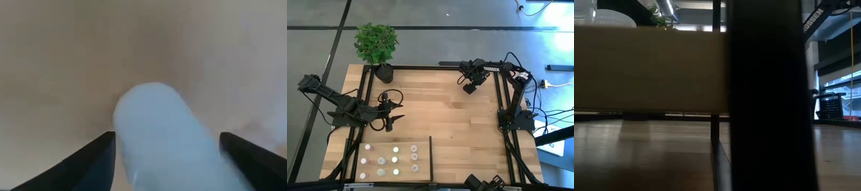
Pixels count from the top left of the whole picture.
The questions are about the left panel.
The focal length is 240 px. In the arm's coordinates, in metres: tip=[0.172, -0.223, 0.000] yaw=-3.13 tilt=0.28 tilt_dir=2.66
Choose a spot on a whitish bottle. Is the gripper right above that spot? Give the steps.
Whitish bottle: at (166, 158)
Where the gripper would land: (169, 146)
Error right in the image ≈ -0.009 m
Error up in the image ≈ 0.010 m (measured parallel to the ground, though from here the point appears below the landing spot)
Image right, in the arm's axes = (cos(yaw), sin(yaw)) = (cos(-3.13), sin(-3.13)) = (-1.000, -0.012)
Image up, in the arm's axes = (-sin(yaw), cos(yaw)) = (0.012, -1.000)
Move = error right · image right + error up · image up = -0.009 · (-1.000, -0.012) + 0.010 · (0.012, -1.000) = (0.009, -0.010) m
Target = tip + move = (0.172, -0.223) + (0.009, -0.010) = (0.181, -0.233) m
Length of the move = √(0.009² + (-0.010)²) = 0.013 m
Lined up (within 0.02 m)? 0.013 < 0.02, so yes
